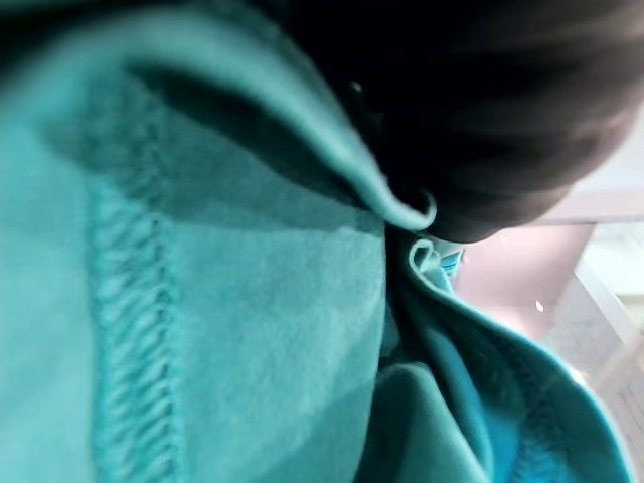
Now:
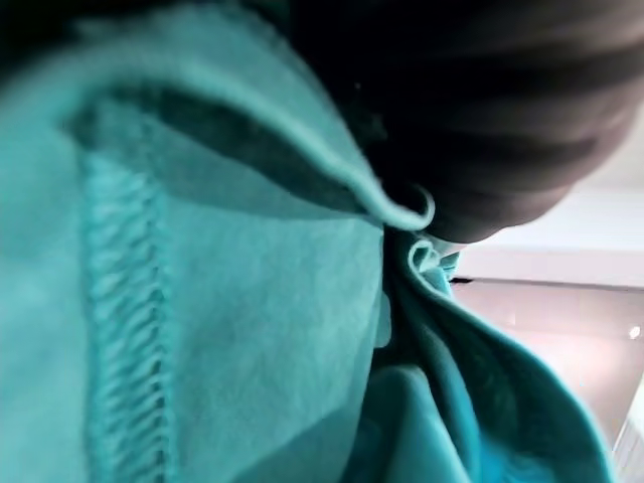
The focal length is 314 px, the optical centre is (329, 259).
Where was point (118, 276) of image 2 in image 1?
moved
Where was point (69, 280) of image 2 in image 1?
moved
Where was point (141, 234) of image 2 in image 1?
moved
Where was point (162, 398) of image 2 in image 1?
moved
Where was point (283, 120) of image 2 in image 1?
moved
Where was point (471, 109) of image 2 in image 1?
on the gripper
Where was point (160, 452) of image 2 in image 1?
moved
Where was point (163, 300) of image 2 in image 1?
moved
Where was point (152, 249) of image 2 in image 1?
moved
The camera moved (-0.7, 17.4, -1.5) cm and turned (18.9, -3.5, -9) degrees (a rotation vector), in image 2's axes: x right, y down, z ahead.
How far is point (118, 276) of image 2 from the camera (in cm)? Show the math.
Match in image 1: it moved, so can't triangulate
Estimated depth ≈ 6.4 cm
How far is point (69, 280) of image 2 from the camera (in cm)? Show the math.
Match in image 1: it moved, so can't triangulate
Estimated depth ≈ 5.9 cm
